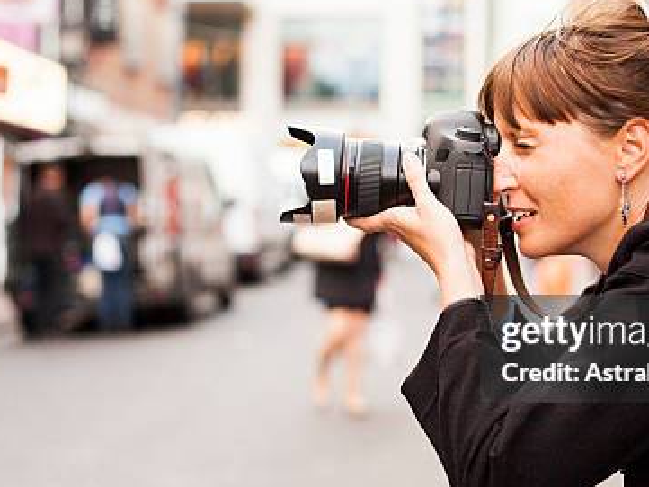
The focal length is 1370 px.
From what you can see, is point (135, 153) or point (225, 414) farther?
point (135, 153)

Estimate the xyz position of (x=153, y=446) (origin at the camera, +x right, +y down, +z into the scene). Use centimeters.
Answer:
(-93, 111, 755)

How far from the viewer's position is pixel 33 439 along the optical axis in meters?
7.80

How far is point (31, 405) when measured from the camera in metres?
9.26

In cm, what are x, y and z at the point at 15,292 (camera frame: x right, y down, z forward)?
(-320, 50, 1435)

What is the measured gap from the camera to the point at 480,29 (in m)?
56.0

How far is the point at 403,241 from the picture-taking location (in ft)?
5.98

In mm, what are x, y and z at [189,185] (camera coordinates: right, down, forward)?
(-1615, -691, 16511)

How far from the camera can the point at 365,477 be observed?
6680 mm

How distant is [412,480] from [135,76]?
34753mm

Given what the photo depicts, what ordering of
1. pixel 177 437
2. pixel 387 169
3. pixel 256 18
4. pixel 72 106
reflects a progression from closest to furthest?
pixel 387 169 → pixel 177 437 → pixel 72 106 → pixel 256 18

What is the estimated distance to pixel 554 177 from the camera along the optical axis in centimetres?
172

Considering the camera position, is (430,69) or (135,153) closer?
(135,153)

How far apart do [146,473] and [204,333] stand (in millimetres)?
8429

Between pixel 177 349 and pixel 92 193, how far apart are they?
240cm

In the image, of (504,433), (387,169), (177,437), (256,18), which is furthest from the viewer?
(256,18)

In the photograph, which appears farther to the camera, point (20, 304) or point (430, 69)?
point (430, 69)

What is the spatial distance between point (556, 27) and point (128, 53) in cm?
3788

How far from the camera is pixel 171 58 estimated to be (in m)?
45.1

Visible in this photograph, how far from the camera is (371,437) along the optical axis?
7.96 meters

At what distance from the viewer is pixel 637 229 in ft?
5.13

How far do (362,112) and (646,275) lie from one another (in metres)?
54.0

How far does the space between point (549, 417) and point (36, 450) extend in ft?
20.6
